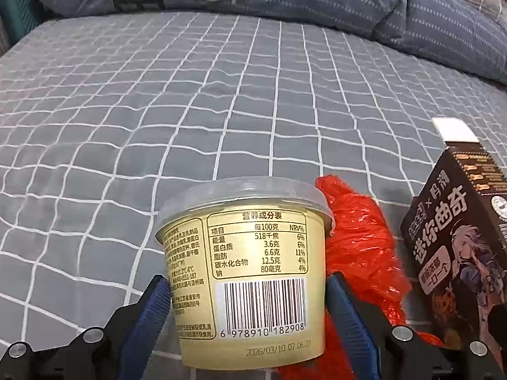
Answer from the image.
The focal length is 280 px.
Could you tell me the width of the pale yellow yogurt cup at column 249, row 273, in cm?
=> approx. 6.3 centimetres
